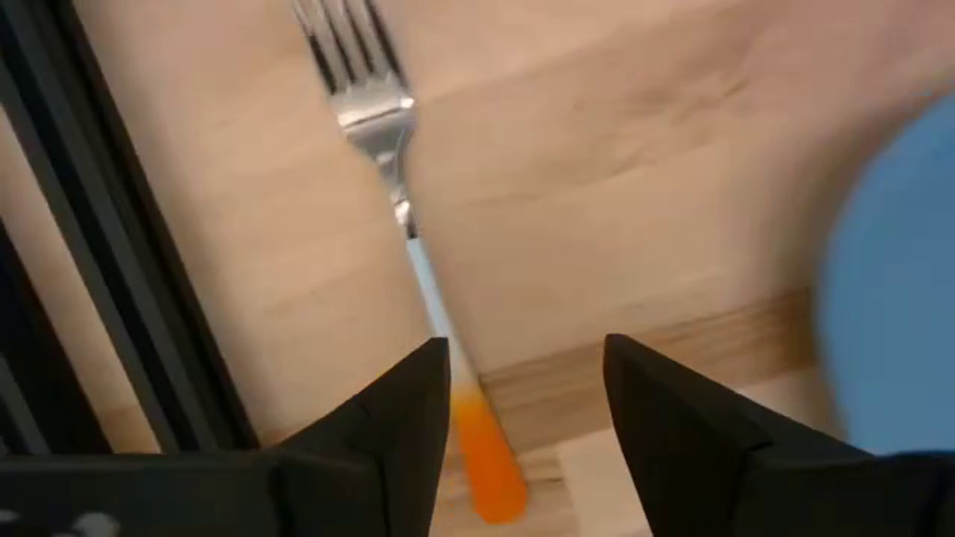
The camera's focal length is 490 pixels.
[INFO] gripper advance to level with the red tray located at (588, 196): red tray not visible
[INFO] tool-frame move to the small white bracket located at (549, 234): not visible
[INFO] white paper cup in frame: no
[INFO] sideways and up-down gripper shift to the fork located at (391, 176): 41 mm left and 30 mm up
